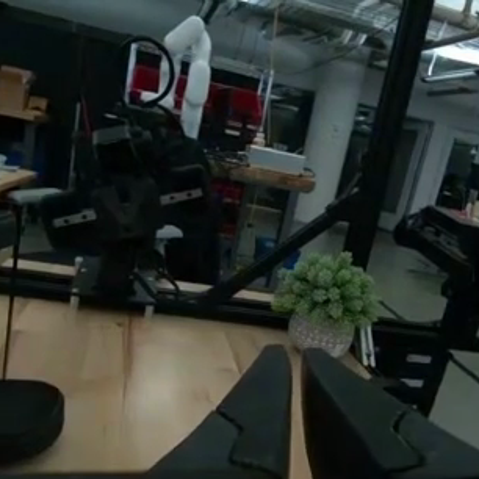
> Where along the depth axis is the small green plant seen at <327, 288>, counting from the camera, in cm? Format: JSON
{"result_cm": 69.3}
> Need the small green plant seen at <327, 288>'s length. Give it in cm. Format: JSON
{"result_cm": 13.5}
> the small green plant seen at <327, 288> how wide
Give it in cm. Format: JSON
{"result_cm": 9.5}
